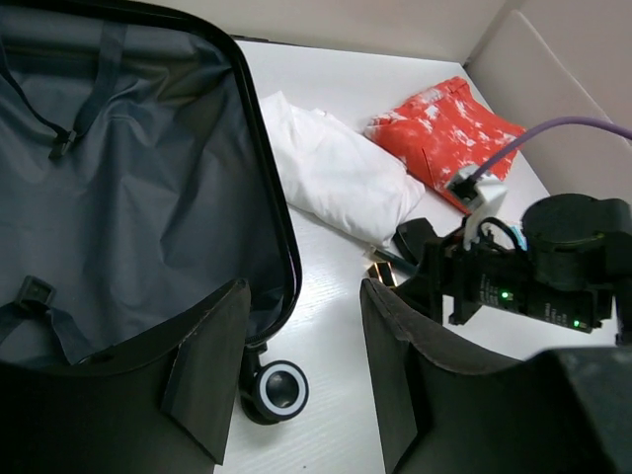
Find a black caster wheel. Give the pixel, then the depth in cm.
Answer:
(278, 388), 36.3 cm

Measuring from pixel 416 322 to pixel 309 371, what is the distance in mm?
351

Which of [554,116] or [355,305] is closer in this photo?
[355,305]

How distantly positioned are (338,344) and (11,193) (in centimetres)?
37.9

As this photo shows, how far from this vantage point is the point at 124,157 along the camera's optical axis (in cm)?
44.5

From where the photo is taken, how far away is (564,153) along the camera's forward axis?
2.569 ft

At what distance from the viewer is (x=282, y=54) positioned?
68.1cm

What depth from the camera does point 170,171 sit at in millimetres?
464

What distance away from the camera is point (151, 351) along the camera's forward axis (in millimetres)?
79

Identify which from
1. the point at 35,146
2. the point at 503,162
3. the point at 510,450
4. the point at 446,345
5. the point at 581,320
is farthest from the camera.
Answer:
the point at 503,162

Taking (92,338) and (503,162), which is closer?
(92,338)

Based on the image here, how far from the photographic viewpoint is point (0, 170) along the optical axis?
390 millimetres

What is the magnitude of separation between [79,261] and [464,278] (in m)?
0.378

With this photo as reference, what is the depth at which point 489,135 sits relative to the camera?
721 mm

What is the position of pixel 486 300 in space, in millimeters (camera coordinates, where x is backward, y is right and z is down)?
(-363, 158, 55)

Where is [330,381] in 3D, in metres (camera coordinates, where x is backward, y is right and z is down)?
(-0.428, 0.013, 0.154)

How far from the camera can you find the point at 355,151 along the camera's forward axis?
599mm

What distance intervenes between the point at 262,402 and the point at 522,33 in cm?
90.6
